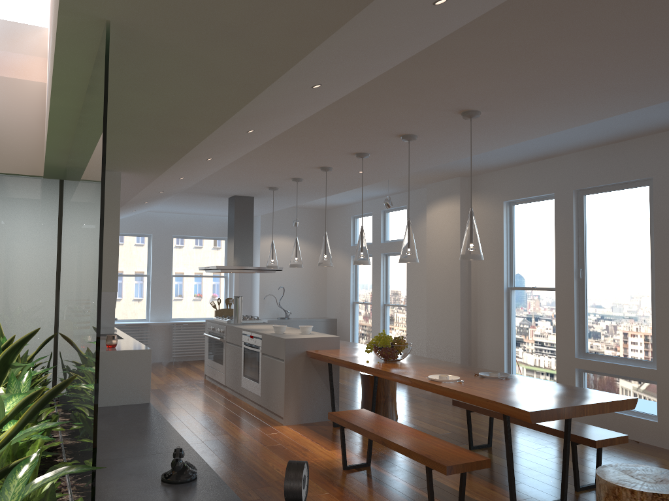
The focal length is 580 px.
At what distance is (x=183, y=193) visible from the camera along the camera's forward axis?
761 centimetres

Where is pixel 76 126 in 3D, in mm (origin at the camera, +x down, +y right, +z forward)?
(-717, -1484, 3336)

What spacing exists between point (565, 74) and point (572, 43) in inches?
17.0

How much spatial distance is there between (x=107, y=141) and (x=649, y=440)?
196 inches

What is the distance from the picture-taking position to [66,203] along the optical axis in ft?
13.4

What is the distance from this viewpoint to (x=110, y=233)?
4693mm

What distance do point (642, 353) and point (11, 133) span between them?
19.1ft

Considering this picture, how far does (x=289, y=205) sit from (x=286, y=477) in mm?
7386

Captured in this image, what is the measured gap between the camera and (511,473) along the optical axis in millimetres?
3436

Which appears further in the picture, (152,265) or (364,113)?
(152,265)

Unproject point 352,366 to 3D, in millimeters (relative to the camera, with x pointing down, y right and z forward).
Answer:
(982, 152, 4904)

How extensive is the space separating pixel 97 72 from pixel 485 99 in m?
2.32

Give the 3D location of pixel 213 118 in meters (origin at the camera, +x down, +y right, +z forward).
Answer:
(-0.72, -0.66, 3.15)

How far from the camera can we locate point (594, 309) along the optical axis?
565 cm

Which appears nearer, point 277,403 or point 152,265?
point 277,403

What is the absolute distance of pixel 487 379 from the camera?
4.07 m

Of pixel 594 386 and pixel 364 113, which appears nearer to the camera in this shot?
pixel 364 113

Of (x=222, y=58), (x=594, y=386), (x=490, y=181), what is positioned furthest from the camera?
(x=490, y=181)

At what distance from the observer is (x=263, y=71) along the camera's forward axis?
8.01 feet

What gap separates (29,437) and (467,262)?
555cm

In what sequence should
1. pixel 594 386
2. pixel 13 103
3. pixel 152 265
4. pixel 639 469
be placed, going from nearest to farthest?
pixel 639 469 < pixel 13 103 < pixel 594 386 < pixel 152 265

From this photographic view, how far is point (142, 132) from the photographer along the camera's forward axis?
3.46 m

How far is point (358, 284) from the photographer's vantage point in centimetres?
987
